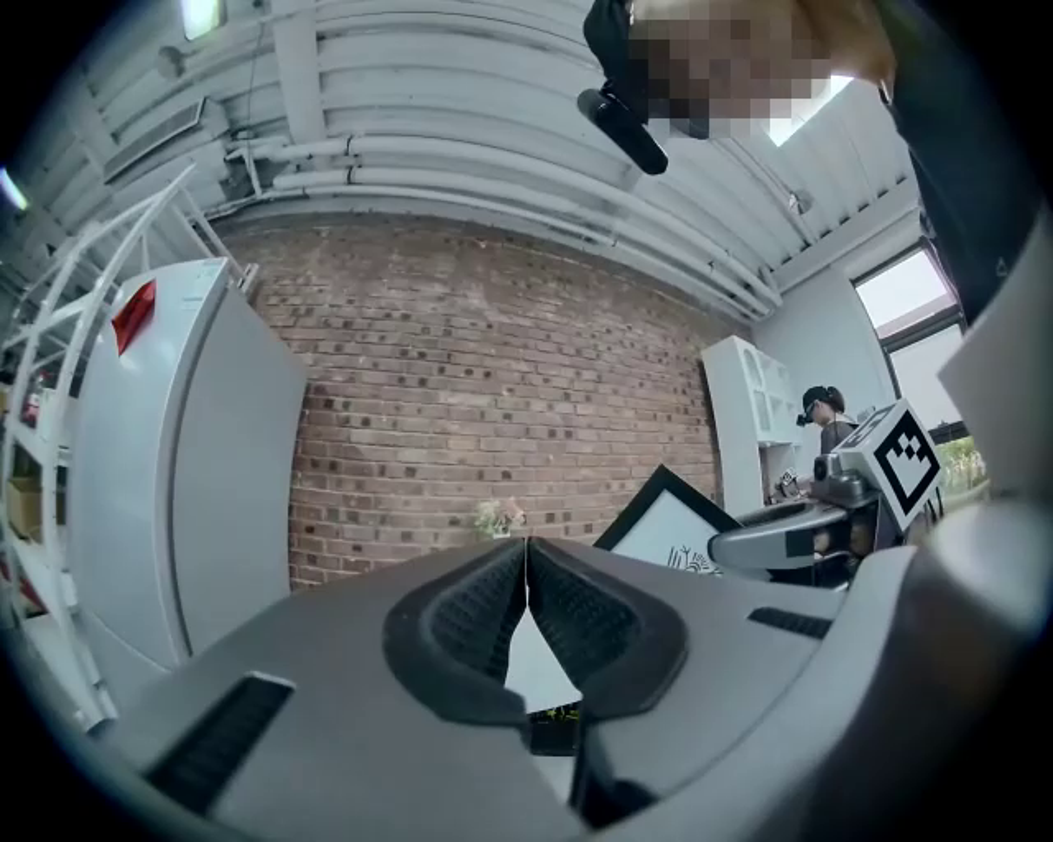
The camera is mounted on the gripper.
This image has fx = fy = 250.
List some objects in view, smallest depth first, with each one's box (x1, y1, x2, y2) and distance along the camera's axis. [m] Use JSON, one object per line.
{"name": "black picture frame", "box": [594, 464, 740, 551], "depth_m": 0.198}
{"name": "white cabinet", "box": [703, 337, 800, 515], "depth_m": 1.245}

